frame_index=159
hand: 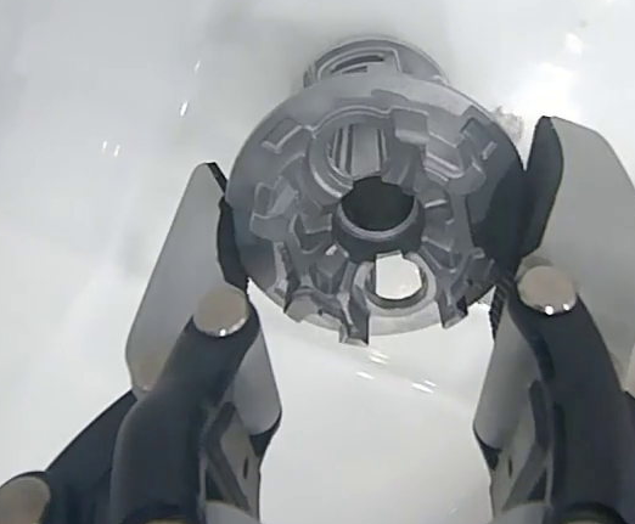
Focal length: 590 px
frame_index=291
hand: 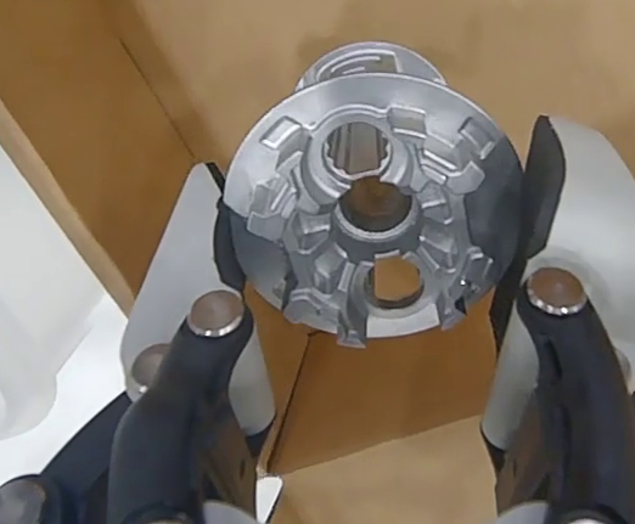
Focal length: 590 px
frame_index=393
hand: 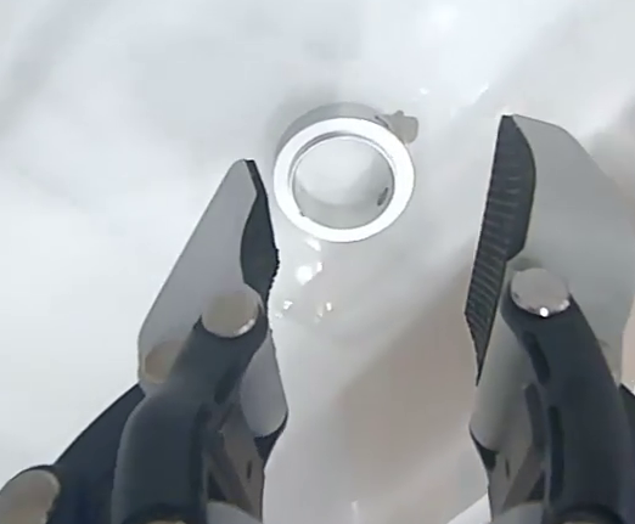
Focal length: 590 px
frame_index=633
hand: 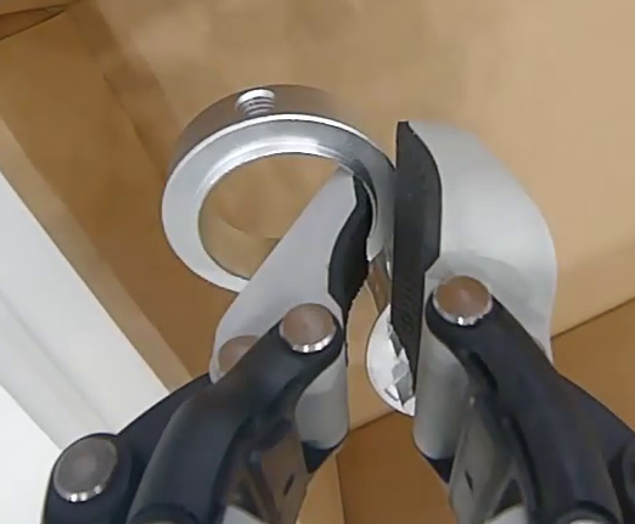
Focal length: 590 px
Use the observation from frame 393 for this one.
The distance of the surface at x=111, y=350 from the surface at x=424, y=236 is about 13.7 centimeters.
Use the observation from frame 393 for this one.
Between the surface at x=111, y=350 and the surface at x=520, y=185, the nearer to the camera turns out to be the surface at x=520, y=185.
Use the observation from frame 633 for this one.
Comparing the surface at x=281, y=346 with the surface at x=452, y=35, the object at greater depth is the surface at x=452, y=35.
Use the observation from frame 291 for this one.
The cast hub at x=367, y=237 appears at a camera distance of 11.0 centimeters.
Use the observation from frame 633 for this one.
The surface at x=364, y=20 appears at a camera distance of 17.6 centimeters.
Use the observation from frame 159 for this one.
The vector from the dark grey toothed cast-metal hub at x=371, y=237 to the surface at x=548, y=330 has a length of 4.2 centimeters.
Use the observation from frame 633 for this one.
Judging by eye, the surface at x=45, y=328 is 24.0 centimeters from the camera.
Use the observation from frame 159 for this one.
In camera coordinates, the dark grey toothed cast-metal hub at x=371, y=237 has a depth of 11.4 centimeters.
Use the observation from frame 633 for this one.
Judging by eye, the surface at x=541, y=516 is 6.6 centimeters from the camera.
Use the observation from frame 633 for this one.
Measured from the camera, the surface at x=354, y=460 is 25.2 centimeters away.
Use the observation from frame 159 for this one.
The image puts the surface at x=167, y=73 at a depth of 16.1 centimeters.
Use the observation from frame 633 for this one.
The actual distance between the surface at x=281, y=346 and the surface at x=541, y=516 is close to 3.9 centimeters.
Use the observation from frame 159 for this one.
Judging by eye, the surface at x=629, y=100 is 15.7 centimeters from the camera.
